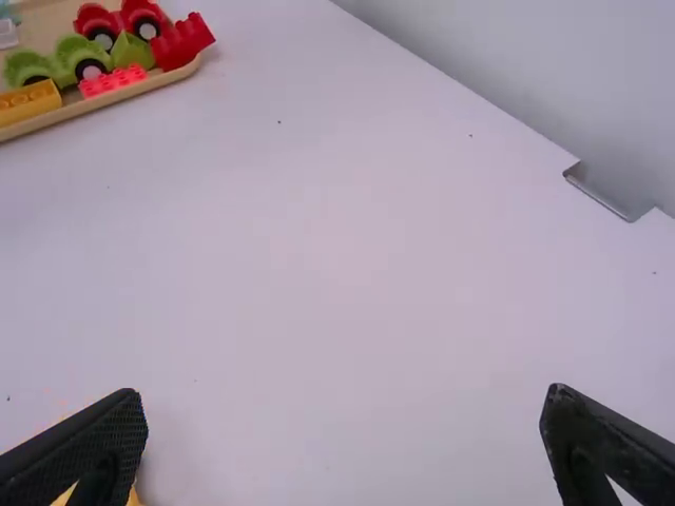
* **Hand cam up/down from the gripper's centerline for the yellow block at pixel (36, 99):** Up.
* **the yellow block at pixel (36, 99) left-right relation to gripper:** Left.
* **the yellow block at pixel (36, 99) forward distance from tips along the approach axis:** 0.322 metres.
